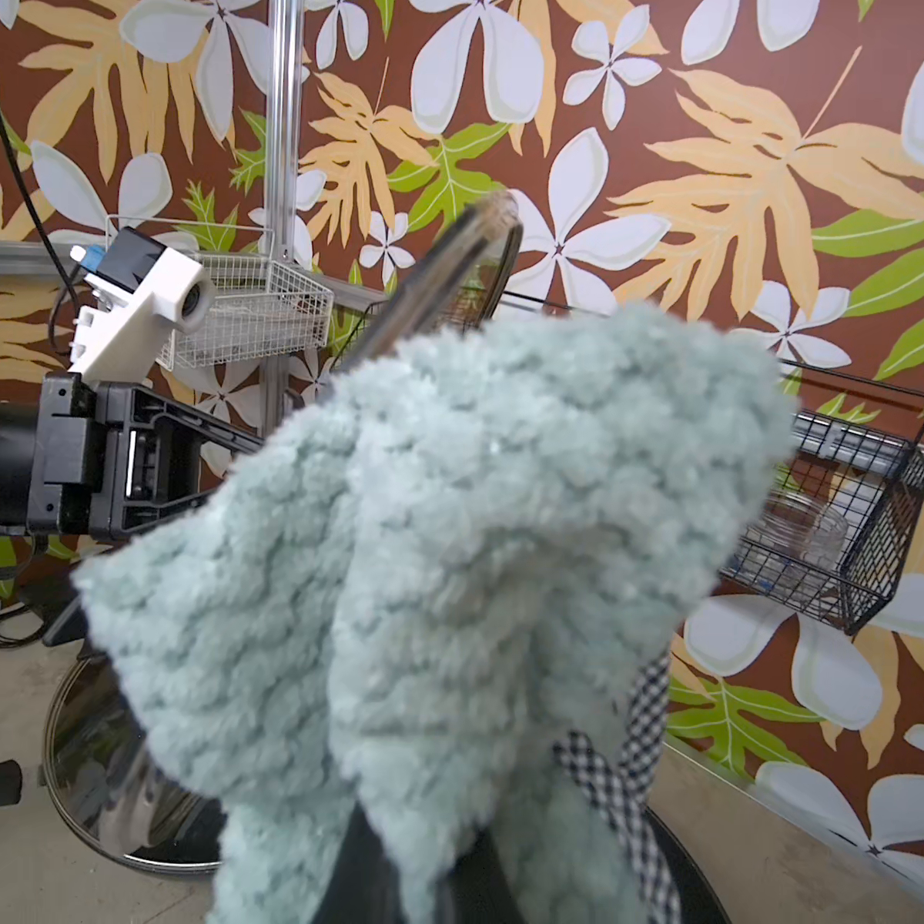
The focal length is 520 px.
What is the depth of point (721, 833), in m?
0.545
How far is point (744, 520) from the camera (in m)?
0.067
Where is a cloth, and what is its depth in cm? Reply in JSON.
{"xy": [431, 579], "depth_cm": 6.2}
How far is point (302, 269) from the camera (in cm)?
85.2
